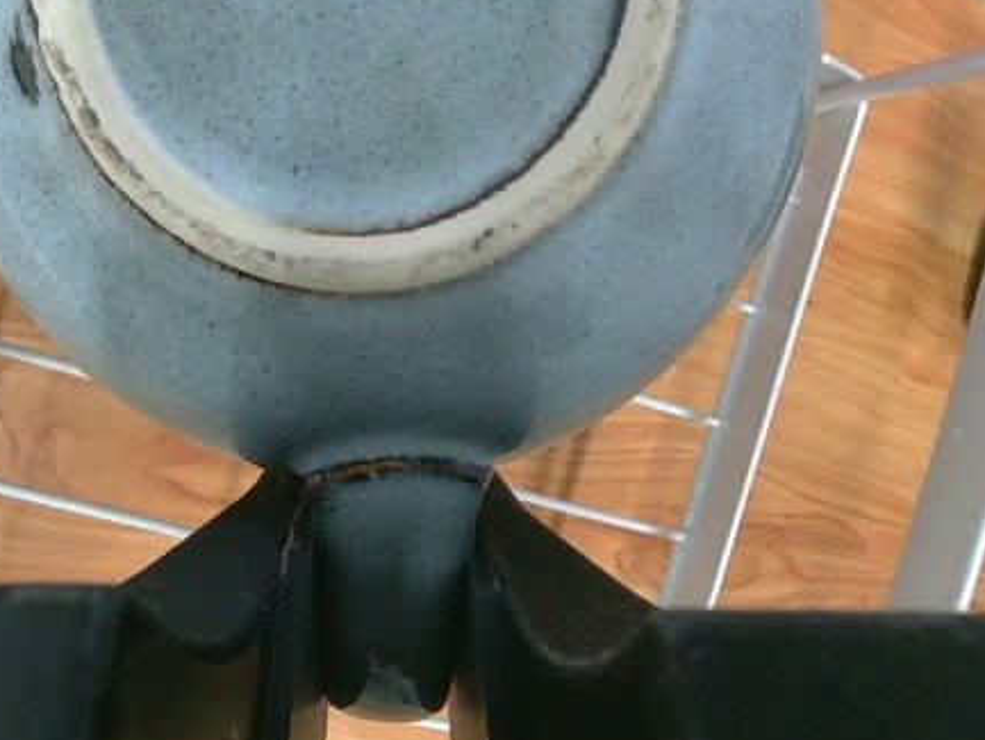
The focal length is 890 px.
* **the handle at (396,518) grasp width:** 1.6 centimetres
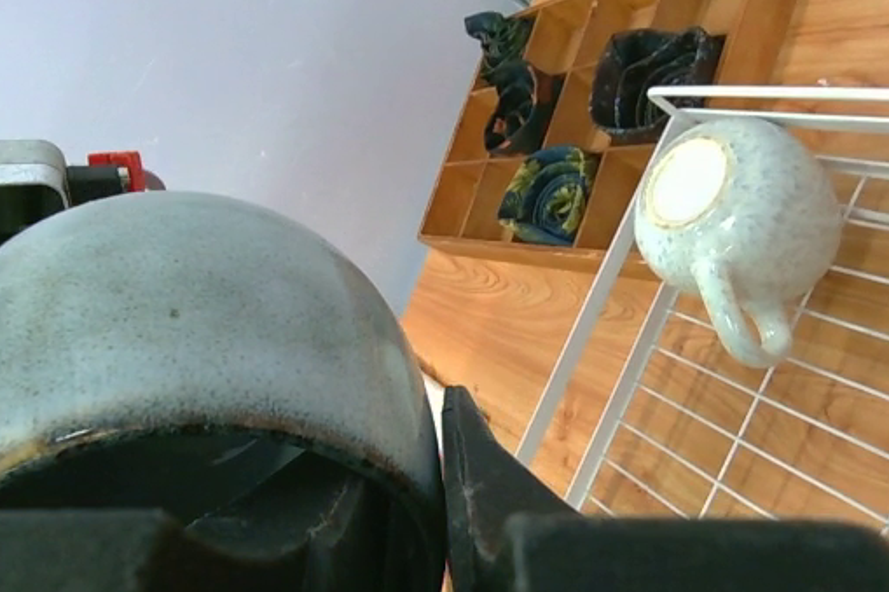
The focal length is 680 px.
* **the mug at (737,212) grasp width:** 10.2 centimetres
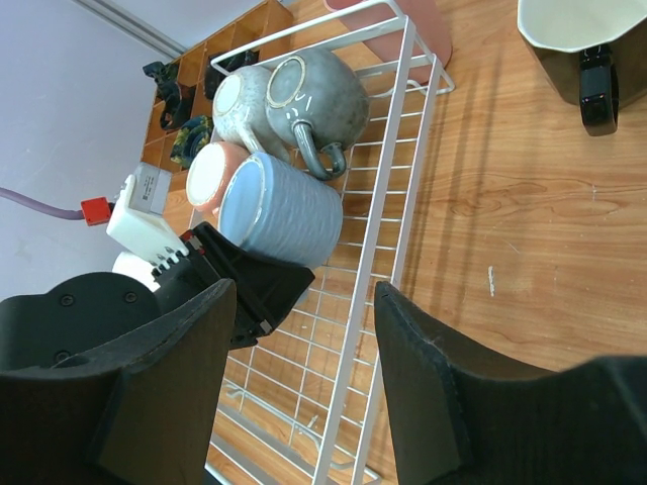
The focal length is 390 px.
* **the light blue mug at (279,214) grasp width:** 8.1 centimetres
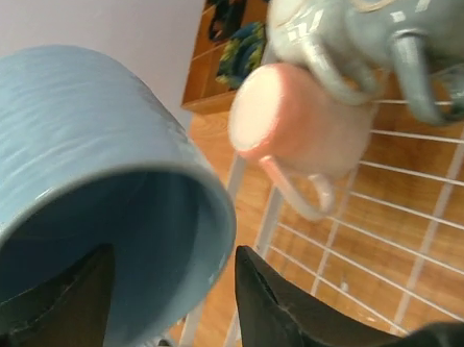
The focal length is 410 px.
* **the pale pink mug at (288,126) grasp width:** 8.0 centimetres
